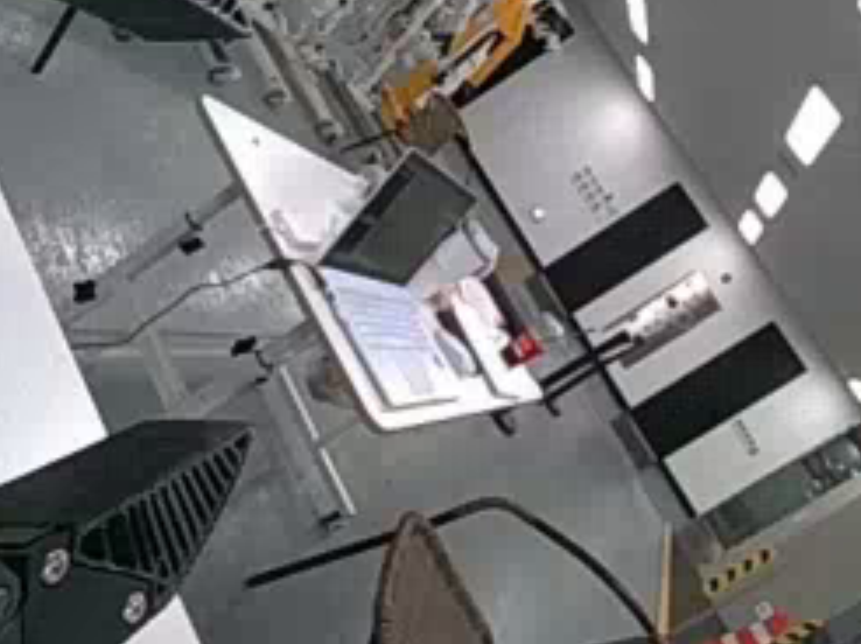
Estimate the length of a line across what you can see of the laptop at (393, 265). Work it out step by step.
Real span ≈ 34.8 cm
Edges: (380, 391), (405, 162)
Span in pixels = √((405 - 380)² + (391 - 162)²) = 230 px
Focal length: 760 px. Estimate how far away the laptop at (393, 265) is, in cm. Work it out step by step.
Distance from the camera = focal length · real span / span in pixels = 760 · 34.8 / 230 = 115.0 cm
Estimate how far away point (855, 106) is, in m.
4.502
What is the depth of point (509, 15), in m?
6.369
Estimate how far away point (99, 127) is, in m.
2.310
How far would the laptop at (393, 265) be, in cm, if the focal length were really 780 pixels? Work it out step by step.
Distance from the camera = focal length · real span / span in pixels = 780 · 34.8 / 230 = 118.0 cm
